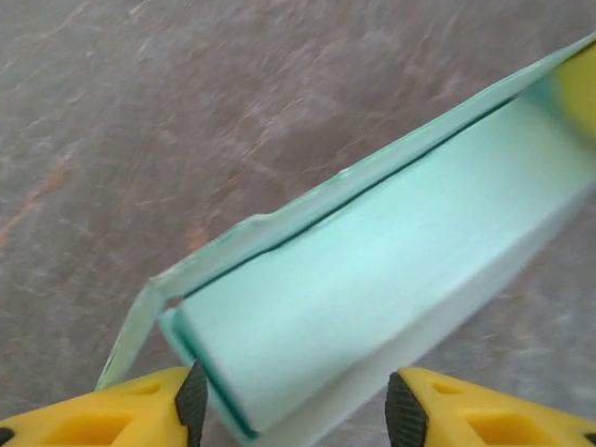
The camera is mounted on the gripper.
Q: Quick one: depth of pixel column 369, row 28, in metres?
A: Approx. 0.324 m.
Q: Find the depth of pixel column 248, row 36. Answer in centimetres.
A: Approx. 31.5 cm.
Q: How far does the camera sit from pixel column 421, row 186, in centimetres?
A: Approx. 12.4 cm.
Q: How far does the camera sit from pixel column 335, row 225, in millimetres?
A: Approx. 118 mm.
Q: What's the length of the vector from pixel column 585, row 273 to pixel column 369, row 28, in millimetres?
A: Approx. 224 mm.
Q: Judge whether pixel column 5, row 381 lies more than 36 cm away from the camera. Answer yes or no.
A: No.
